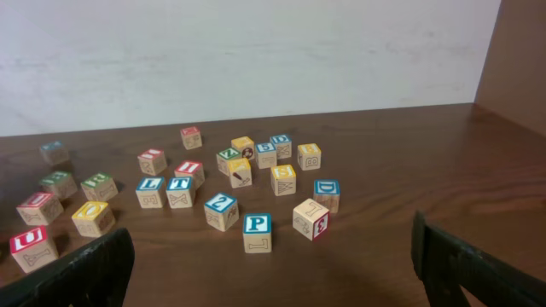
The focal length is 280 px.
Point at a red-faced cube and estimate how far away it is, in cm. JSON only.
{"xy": [40, 208], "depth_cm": 33.7}
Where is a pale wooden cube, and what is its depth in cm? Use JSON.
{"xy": [220, 207], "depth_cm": 32.5}
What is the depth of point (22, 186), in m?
0.432
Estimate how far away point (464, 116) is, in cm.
58.7
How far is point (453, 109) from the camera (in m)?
0.621
